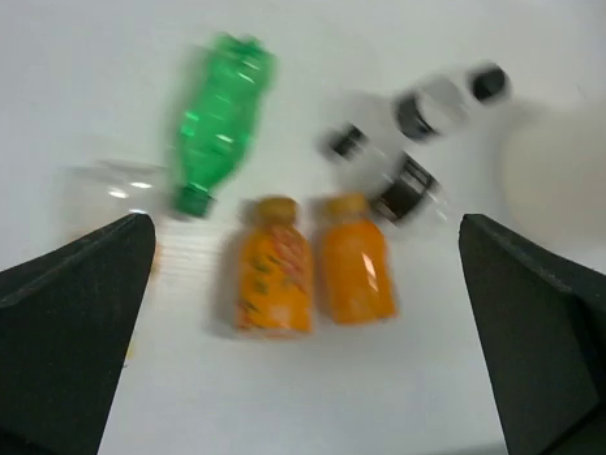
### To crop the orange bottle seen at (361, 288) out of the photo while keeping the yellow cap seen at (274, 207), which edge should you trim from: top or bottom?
bottom

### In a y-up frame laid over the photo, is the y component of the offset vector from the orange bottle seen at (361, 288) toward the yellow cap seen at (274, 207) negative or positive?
positive

